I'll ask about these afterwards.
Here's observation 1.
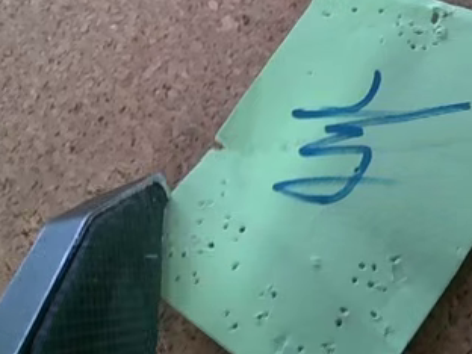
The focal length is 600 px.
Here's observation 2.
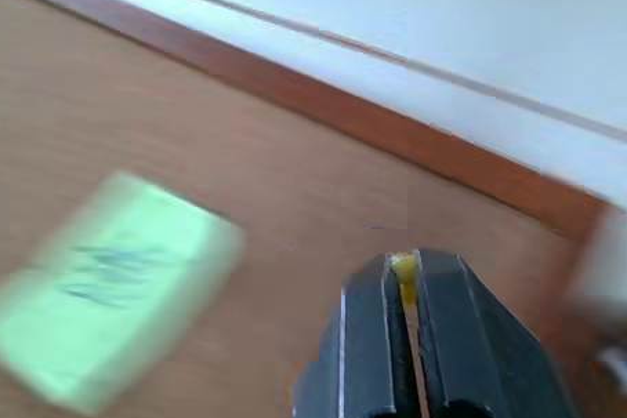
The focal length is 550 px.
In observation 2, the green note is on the left.
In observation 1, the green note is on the right.
